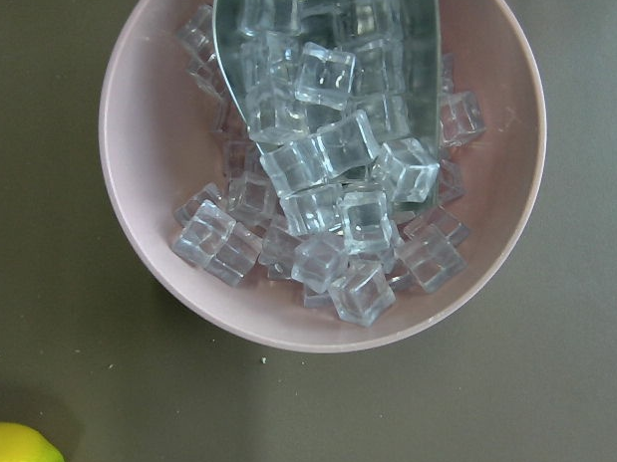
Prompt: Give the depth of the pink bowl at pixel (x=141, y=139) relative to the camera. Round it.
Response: The camera is 23 centimetres from the pink bowl at pixel (x=141, y=139).

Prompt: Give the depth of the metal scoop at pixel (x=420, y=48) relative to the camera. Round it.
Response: The camera is 21 centimetres from the metal scoop at pixel (x=420, y=48).

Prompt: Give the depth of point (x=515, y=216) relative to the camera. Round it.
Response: The camera is 21 centimetres from point (x=515, y=216).

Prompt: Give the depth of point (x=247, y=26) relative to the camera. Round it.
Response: The camera is 22 centimetres from point (x=247, y=26).

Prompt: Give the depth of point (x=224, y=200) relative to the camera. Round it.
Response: The camera is 25 centimetres from point (x=224, y=200).

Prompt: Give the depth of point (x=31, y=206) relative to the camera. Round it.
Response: The camera is 30 centimetres from point (x=31, y=206).

